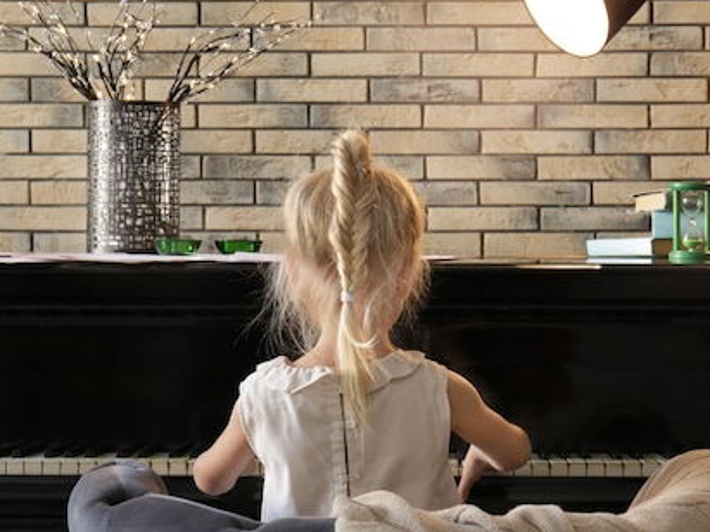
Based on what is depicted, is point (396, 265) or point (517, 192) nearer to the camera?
point (396, 265)

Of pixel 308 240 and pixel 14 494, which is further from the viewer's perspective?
pixel 14 494

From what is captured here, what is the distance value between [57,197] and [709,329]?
1.73 metres

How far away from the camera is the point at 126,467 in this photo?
5.30 ft

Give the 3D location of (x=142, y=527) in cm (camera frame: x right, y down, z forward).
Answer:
(-20, 24, 135)

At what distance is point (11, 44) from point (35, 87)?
118 mm

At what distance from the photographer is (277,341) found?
239 cm

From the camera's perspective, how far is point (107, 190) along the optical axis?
2.80 m

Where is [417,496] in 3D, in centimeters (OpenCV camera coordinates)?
(8, 31, 191)

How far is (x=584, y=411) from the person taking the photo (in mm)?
2360

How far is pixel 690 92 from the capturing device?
3.39 meters

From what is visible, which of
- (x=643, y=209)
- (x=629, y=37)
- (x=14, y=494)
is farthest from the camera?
(x=629, y=37)

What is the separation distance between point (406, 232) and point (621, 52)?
167 centimetres

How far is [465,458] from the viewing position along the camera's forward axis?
2151 millimetres

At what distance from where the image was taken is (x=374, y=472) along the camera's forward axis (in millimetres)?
1877

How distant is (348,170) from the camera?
1.82 m

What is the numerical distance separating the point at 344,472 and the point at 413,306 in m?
0.53

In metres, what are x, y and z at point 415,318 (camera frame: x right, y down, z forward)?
(0.10, 0.09, 2.35)

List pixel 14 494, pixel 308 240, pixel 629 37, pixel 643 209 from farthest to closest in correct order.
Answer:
pixel 629 37 → pixel 643 209 → pixel 14 494 → pixel 308 240

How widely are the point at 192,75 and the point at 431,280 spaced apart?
1.30 metres

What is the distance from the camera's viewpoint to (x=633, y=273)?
2340 mm

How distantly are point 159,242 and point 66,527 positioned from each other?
61 cm

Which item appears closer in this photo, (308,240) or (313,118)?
(308,240)
